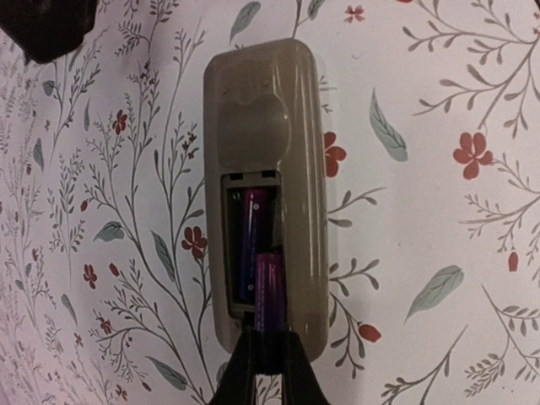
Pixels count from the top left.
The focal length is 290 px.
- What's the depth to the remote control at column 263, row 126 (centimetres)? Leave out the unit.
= 10.2
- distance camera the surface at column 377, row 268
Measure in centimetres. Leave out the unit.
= 10.9
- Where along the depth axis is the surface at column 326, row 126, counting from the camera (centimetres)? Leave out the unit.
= 11.6
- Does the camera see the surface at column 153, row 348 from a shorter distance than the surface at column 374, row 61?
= no
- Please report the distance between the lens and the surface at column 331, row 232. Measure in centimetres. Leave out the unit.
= 11.5
